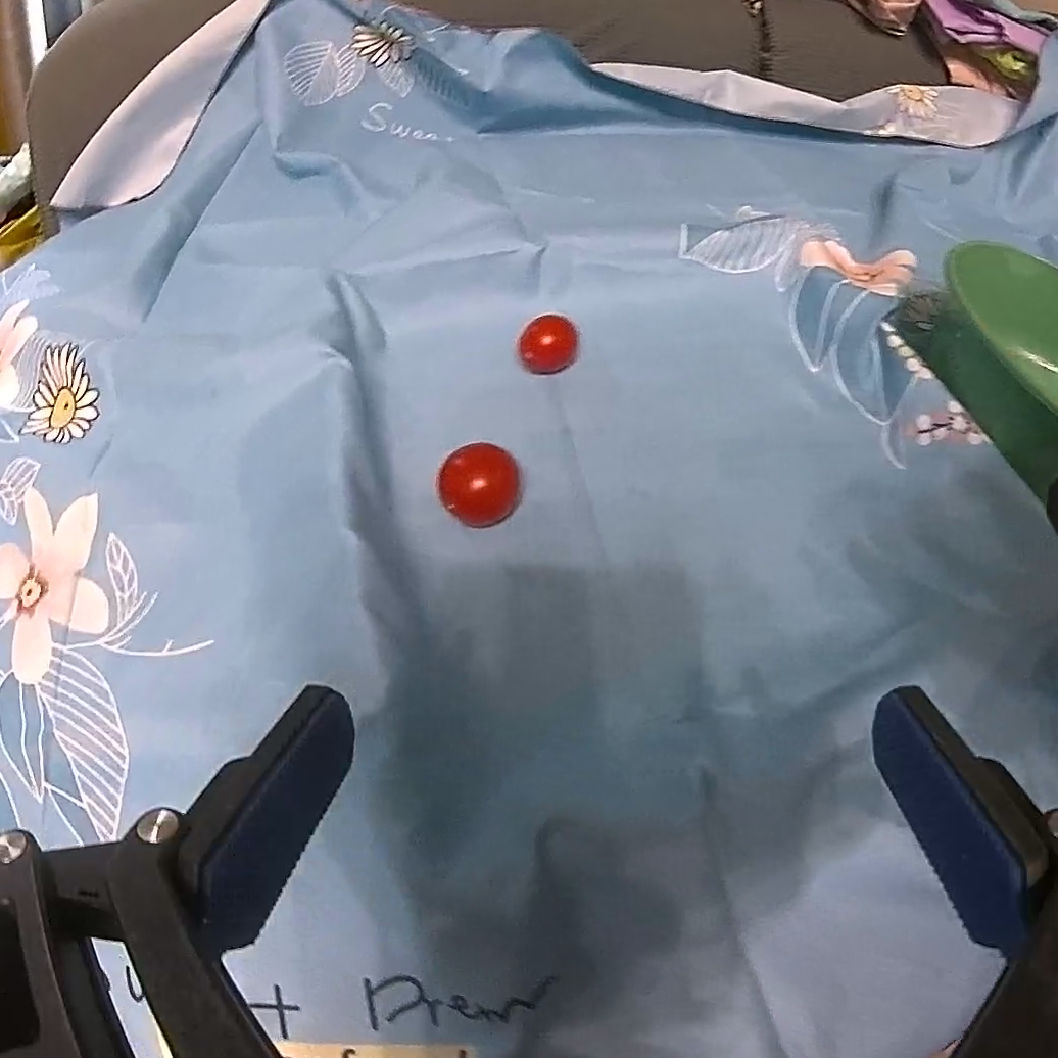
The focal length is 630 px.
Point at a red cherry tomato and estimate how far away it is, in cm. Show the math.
Position in the image: (479, 480)
Endpoints: (478, 443), (478, 527)
Size in pixels = 527 - 443 = 84 px
True size ≈ 3.1 cm
Distance from the camera = focal length · true size / size in pixels = 630 · 3.1 / 84 = 23.2 cm
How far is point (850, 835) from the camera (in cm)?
16.1
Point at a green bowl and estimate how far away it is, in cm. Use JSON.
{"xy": [1041, 361], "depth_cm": 36.1}
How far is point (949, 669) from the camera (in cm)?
20.2
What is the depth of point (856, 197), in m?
0.487
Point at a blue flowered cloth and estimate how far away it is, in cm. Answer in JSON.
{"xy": [616, 904], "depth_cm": 14.0}
